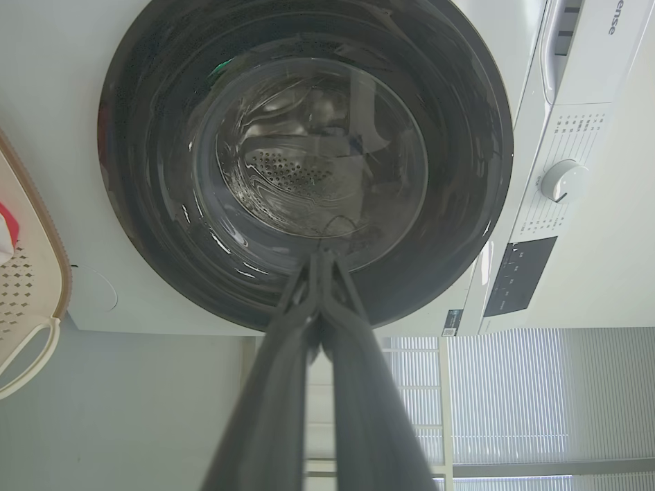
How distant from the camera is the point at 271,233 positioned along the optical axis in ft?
1.775

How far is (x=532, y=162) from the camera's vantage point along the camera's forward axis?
42.4cm

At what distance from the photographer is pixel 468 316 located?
553mm

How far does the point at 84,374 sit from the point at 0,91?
0.547 metres

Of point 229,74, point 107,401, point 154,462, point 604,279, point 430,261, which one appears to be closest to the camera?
point 229,74

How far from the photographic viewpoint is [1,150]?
1.207ft

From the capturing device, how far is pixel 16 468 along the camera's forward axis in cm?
53.5

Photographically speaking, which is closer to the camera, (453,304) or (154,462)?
(453,304)

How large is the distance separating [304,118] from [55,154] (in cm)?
33.1

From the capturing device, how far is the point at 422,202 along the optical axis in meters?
0.452

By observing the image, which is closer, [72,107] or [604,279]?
[72,107]

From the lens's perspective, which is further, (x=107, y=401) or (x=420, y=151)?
(x=107, y=401)

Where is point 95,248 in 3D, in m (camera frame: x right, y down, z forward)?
(-0.356, 0.004, 0.519)

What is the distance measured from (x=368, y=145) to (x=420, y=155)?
6.8 centimetres

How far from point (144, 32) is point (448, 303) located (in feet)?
1.735

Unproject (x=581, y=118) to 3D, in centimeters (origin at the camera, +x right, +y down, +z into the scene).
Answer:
(31.5, -15.8, 40.0)

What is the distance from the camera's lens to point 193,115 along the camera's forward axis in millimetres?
400

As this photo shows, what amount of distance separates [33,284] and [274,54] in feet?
1.438

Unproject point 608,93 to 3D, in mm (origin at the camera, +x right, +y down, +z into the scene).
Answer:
(341, -184, 386)

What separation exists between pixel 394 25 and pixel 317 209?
0.857ft

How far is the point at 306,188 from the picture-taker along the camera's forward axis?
1.621ft

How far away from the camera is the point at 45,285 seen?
457mm

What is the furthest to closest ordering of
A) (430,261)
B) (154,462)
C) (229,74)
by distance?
(154,462), (430,261), (229,74)
